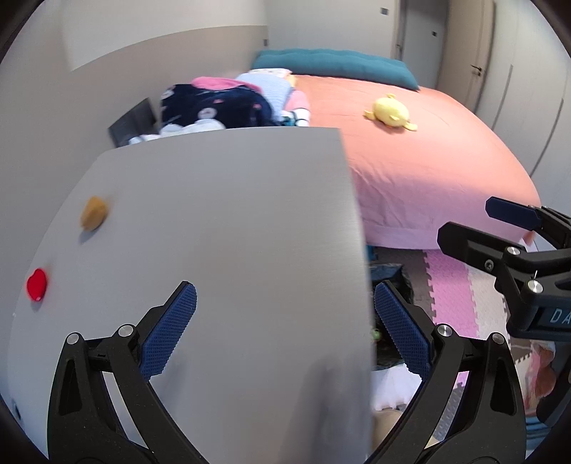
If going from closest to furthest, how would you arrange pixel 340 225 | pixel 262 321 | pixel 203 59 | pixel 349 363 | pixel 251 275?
pixel 349 363, pixel 262 321, pixel 251 275, pixel 340 225, pixel 203 59

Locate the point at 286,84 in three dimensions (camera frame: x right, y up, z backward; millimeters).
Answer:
(0, 677, -872)

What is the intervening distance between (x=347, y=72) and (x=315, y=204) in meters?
1.738

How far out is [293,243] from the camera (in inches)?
7.20

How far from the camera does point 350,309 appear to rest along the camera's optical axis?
146 millimetres

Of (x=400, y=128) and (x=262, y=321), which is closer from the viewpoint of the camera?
(x=262, y=321)

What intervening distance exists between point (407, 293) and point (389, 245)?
0.317 metres

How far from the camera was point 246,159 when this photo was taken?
0.855ft

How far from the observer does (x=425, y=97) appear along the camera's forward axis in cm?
126.6

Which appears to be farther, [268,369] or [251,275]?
[251,275]

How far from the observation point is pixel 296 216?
0.201 metres

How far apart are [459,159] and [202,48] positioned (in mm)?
1246

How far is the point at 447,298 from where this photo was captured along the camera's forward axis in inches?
31.87

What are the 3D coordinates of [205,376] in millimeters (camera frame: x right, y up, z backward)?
(-55, -101, -118)

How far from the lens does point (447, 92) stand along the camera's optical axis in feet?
6.624

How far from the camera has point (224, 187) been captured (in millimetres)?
230

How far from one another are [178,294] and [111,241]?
177 mm
